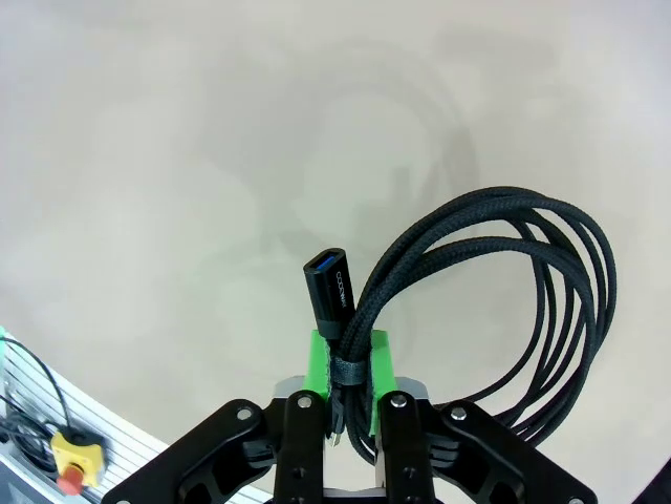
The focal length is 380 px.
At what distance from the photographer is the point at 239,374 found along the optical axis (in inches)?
10.32

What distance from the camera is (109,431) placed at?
0.459 meters

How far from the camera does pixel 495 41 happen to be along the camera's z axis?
20.7cm

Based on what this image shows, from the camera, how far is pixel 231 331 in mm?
255

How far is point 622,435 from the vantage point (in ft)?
0.906

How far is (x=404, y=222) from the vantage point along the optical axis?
0.235 metres

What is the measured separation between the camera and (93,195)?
23.5 centimetres

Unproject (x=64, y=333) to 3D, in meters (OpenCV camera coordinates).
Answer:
(-0.233, 0.064, 0.261)

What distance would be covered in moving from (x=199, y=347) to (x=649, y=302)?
0.368 metres

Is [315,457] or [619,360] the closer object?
[315,457]

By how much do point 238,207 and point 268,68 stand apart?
0.297ft

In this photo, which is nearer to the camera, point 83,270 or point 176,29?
point 176,29

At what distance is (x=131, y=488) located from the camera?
0.068m

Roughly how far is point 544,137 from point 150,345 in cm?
32.0

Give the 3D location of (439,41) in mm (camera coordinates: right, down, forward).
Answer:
(65, -137, 209)

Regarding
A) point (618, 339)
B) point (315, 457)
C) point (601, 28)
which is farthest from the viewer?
point (618, 339)

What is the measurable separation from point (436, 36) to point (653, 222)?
0.734 feet

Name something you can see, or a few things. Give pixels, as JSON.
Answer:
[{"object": "coiled black cable", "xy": [493, 305]}]
